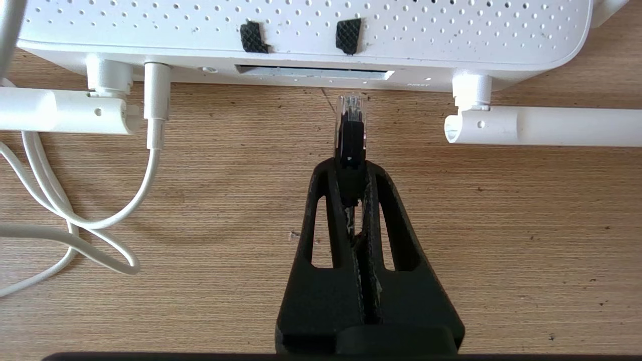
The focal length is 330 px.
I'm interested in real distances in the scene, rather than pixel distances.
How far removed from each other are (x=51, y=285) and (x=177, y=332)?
5.9cm

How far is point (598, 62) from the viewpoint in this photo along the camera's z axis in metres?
0.157

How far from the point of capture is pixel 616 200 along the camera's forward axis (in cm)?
15.9

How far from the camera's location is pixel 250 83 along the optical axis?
0.144 meters

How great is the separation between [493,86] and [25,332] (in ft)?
0.761

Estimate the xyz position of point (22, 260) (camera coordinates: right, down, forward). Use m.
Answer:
(-0.133, 0.034, 0.142)

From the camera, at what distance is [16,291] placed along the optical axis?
0.142 metres

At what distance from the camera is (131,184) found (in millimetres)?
143

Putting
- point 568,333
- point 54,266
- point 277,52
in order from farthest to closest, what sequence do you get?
point 568,333 > point 54,266 > point 277,52

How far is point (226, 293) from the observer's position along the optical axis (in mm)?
148

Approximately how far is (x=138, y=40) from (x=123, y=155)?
5.8 centimetres

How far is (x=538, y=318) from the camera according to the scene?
159 millimetres

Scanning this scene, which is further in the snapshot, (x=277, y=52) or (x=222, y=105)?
(x=222, y=105)

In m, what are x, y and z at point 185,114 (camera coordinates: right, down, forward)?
(-0.061, -0.031, 0.144)

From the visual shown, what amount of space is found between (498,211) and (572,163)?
0.044m

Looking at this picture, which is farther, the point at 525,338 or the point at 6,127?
the point at 525,338

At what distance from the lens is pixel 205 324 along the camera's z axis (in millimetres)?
148
